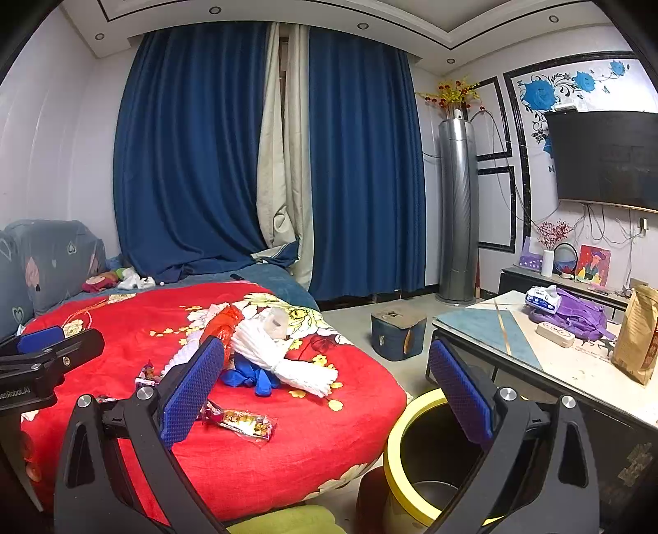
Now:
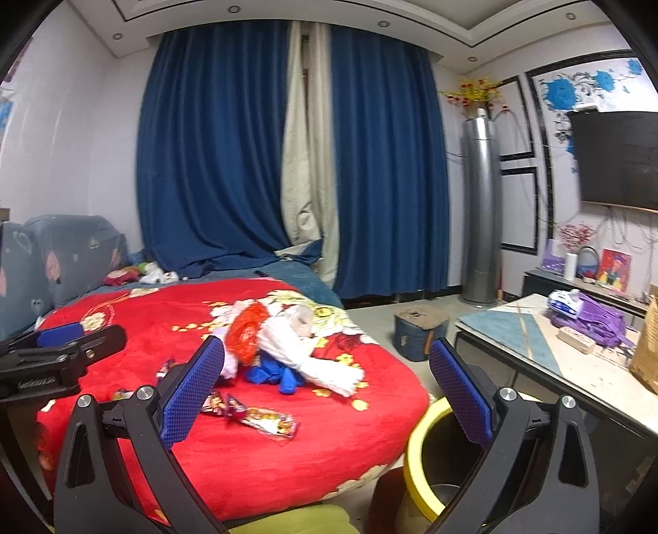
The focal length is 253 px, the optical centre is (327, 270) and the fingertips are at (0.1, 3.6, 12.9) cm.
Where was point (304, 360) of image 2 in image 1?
[279, 362]
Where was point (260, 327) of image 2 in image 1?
[234, 330]
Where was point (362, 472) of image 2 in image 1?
[341, 472]
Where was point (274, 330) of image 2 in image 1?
[248, 332]
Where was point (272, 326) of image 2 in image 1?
[246, 329]
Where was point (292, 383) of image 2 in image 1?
[267, 385]
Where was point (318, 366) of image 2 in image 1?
[293, 368]
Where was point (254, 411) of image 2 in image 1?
[231, 414]
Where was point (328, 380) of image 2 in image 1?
[303, 381]
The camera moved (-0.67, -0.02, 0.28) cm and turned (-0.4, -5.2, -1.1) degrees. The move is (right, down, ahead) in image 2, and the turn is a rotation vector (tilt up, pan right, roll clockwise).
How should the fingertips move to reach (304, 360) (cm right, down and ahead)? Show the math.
Same point in image 1: (279, 362)
Lens distortion: small
Without the rotation = (279, 362) rotated by (0.4, 5.2, 1.1) degrees = (301, 358)
Parallax in x = 301 - 304 = -3 px, too small to triangulate
Depth ~ 29.3 cm
Right of the camera ~ -2.7 cm
Down from the camera ~ 11.1 cm
From the fingertips = (right, down, depth) - fingertips = (-2.7, 11.1, 29.3) - (0.1, 3.6, 12.9) = (-2.8, 7.5, 16.4) cm
Between the fingers? no
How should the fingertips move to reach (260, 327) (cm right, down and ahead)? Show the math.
Same point in image 1: (234, 330)
Lens distortion: small
Without the rotation = (234, 330) rotated by (0.4, 5.2, 1.1) degrees = (258, 325)
Parallax in x = 258 - 260 = -2 px, too small to triangulate
Depth ~ 30.6 cm
Right of the camera ~ -8.5 cm
Down from the camera ~ 7.3 cm
From the fingertips = (right, down, depth) - fingertips = (-8.5, 7.3, 30.6) - (0.1, 3.6, 12.9) = (-8.6, 3.7, 17.7) cm
Between the fingers? no
